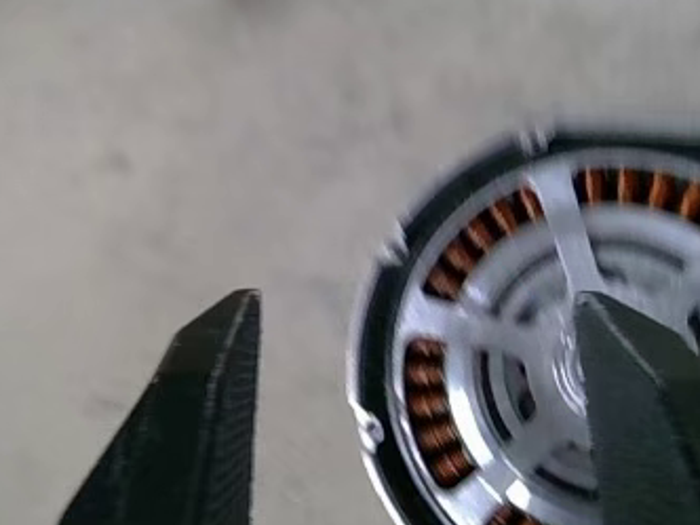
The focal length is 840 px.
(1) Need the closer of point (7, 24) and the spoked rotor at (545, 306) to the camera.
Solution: spoked rotor at (545, 306)
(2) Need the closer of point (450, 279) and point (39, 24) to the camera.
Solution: point (450, 279)
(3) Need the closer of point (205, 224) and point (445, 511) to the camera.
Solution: point (445, 511)
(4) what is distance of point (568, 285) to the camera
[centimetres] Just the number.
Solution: 14.3
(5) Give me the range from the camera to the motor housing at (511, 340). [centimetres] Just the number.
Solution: 14.3
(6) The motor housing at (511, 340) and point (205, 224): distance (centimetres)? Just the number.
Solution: 7.9
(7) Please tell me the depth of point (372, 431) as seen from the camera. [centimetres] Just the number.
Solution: 14.5
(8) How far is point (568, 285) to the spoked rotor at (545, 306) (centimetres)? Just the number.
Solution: 0.5
